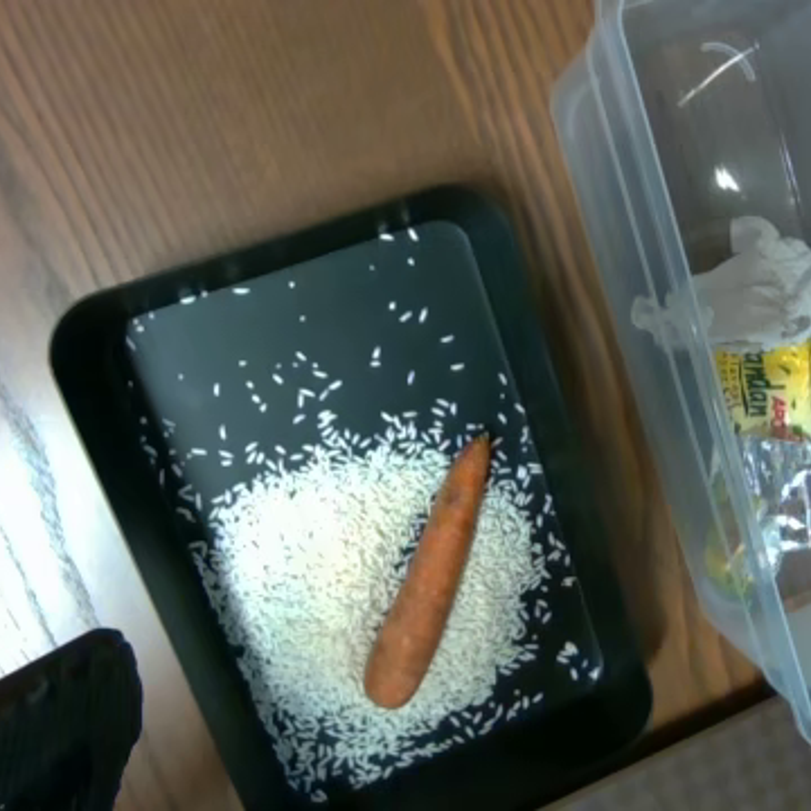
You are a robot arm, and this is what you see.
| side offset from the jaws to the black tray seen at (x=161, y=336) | Left 13.7cm |
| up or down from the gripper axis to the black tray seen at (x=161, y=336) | Down |
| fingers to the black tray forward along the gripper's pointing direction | 22.7cm |
